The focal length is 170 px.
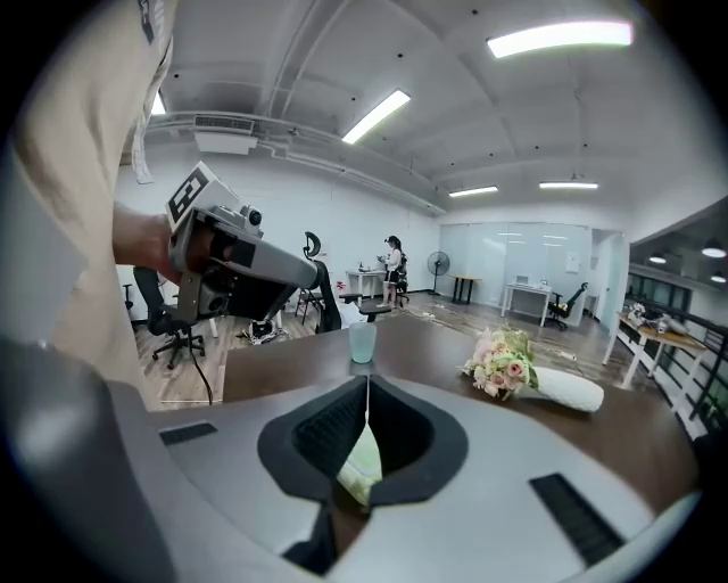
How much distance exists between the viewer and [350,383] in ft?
0.315

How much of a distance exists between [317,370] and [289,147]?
3.423 metres

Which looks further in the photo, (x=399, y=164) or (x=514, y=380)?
(x=399, y=164)

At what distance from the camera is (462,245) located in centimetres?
478.4

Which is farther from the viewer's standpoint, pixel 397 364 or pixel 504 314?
pixel 504 314

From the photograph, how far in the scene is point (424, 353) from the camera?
1.714 feet

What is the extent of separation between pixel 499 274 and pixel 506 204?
1.972 meters

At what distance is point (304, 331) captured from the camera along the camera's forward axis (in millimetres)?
2341

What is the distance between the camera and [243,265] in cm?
12.2

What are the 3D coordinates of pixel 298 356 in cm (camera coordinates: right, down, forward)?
(-20.8, 19.1, 47.2)

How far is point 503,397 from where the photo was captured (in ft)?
0.984

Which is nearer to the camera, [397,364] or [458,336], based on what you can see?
[397,364]

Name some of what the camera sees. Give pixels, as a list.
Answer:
- pack (361, 465)

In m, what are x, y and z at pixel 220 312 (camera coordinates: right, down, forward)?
(-0.159, 0.021, 0.150)

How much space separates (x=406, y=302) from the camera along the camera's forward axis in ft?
14.373

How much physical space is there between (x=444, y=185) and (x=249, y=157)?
16.587 feet

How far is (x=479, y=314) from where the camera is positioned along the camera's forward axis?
351.9 cm

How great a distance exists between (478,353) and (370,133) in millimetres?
4265
